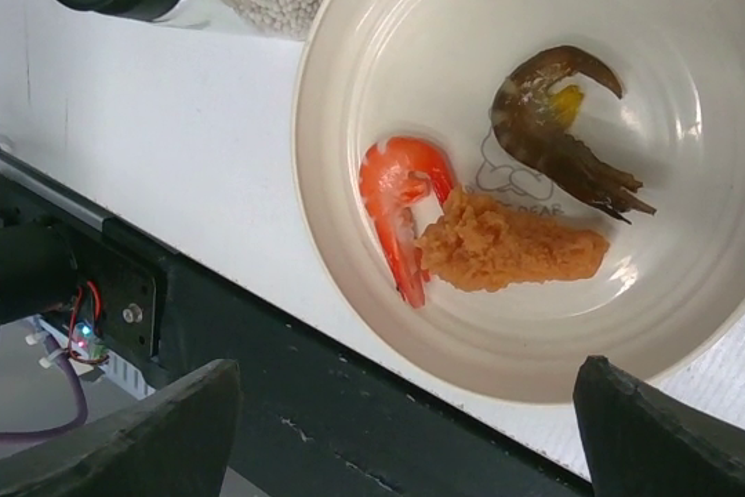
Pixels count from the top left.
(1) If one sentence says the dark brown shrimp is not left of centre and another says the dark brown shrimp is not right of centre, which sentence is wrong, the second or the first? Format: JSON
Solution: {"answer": "the second"}
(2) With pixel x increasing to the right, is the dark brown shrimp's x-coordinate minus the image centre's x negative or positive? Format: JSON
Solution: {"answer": "positive"}
